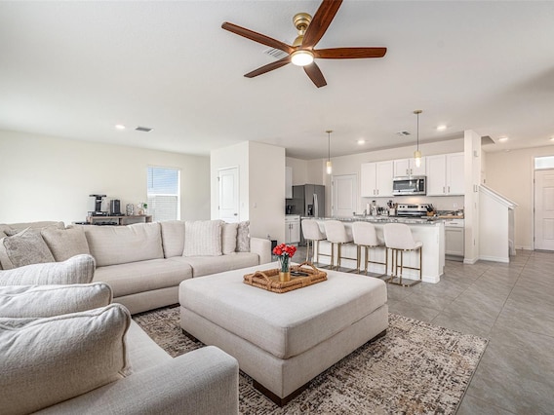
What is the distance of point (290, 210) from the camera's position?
28.1 feet

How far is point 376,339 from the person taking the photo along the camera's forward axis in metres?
2.37

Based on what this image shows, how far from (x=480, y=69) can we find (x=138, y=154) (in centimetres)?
704

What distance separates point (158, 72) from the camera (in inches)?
122

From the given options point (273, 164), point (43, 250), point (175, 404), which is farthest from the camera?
point (273, 164)

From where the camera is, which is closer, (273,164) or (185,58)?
(185,58)

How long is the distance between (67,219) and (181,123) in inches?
140

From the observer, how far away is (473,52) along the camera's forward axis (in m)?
2.55

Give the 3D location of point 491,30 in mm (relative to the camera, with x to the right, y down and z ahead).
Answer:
(1757, -1450, 2234)

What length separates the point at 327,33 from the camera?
91.6 inches

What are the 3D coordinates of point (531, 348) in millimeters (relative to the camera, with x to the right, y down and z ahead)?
(2056, 1139, 2190)

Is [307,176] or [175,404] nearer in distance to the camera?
[175,404]

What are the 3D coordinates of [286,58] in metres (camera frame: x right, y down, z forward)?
(0.08, -1.20, 2.26)

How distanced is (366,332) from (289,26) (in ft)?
8.30

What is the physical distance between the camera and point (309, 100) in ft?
12.7

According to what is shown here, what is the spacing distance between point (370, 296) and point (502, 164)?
7344 mm

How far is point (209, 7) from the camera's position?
207cm

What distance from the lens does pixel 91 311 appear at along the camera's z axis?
2.71 feet

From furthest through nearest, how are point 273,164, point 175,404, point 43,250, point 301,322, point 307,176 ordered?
point 307,176
point 273,164
point 43,250
point 301,322
point 175,404

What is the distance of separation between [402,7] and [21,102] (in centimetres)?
489

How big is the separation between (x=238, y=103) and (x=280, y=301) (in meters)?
3.05

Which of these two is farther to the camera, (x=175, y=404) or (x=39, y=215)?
(x=39, y=215)

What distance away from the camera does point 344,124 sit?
16.4 ft
